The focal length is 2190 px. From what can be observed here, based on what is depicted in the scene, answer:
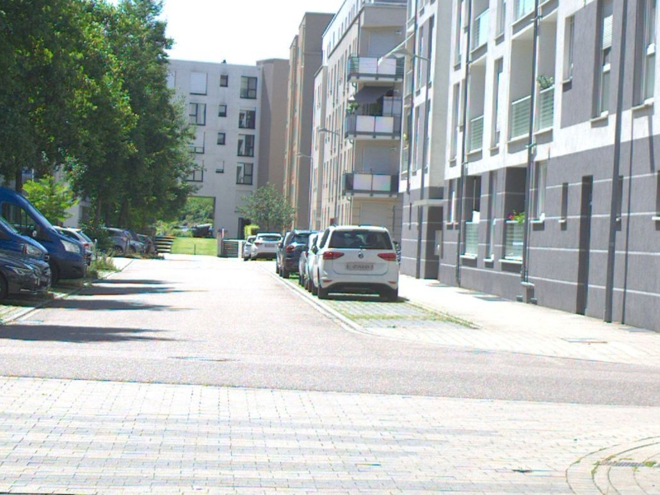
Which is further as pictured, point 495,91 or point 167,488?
point 495,91

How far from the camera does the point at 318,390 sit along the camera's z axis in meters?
20.3

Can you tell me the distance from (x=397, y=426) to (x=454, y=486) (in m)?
3.93

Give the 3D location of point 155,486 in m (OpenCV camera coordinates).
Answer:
(-1.03, 1.40, 12.90)

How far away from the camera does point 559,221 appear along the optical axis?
153 ft

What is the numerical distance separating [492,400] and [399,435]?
415 centimetres

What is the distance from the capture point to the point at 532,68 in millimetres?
53168

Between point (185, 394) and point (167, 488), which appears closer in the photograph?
point (167, 488)

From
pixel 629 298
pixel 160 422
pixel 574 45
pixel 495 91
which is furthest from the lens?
pixel 495 91

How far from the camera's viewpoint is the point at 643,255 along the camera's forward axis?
124ft

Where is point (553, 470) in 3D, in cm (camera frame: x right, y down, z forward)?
(145, 144, 1427)

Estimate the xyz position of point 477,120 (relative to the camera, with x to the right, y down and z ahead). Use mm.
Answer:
(4389, -3775, 65720)

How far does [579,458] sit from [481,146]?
4786 centimetres

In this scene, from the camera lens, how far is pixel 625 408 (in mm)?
20359

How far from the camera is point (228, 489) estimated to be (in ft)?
42.1

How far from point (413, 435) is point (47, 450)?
3.26 meters

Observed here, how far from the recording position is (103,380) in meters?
20.5

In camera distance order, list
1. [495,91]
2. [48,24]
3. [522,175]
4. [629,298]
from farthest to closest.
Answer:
1. [495,91]
2. [522,175]
3. [629,298]
4. [48,24]

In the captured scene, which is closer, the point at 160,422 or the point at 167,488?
the point at 167,488

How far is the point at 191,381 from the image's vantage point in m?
20.8

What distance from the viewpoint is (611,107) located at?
41549mm

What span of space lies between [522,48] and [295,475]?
1652 inches

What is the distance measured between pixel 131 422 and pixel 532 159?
3590 cm
